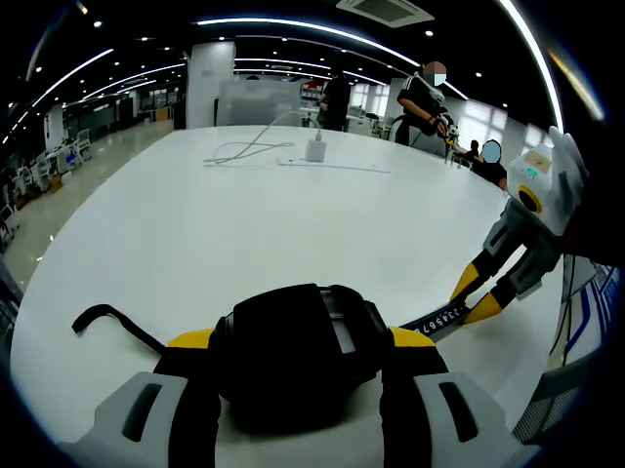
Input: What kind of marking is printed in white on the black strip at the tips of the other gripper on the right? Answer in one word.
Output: Numbers
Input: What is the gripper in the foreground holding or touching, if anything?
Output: A black object with a strap
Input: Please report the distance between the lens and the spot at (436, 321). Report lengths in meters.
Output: 0.150
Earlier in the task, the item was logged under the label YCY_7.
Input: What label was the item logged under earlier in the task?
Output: The item was logged under the label YCY_7.
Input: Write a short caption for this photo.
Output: Two grippers at a white table in an office
